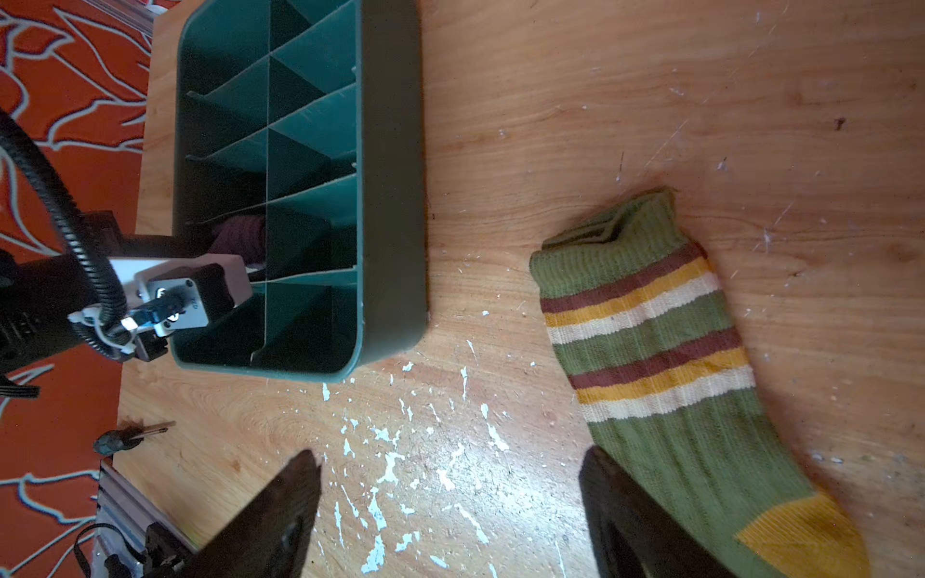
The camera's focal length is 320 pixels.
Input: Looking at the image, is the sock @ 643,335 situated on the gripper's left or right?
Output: right
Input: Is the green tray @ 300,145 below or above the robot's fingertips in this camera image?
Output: above
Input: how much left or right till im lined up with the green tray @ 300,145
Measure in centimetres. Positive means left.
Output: +12.7
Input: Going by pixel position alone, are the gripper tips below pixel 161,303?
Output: yes
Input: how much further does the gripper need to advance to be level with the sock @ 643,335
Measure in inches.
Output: 3.3
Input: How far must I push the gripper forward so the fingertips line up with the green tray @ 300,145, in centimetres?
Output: 24.0
